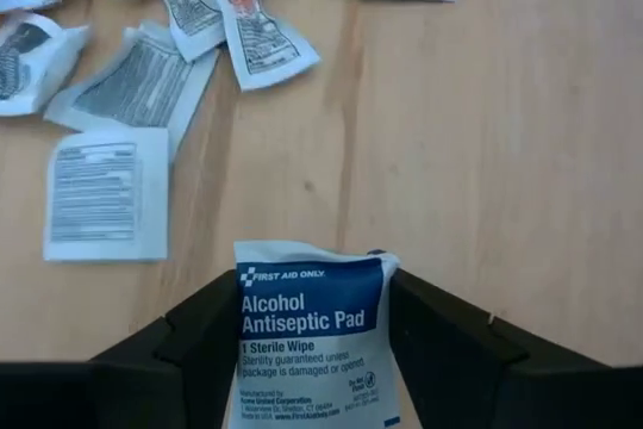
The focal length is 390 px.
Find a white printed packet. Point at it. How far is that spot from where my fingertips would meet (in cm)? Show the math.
Where the fingertips would meet: pixel (312, 280), depth ≈ 10.9 cm
White printed packet: pixel (317, 380), depth ≈ 9.0 cm
Forward = object depth - fingertip depth = 9.0 - 10.9 = -1.9 cm
Right of the fingertips ≈ -0.1 cm
Down from the fingertips ≈ 2.0 cm
Straight-line distance = √(forward² + right² + down²) = √((-1.9)² + (-0.1)² + 2.0²) = 2.8 cm
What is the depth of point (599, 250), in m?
0.129
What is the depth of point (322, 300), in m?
0.090
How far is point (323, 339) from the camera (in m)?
0.091
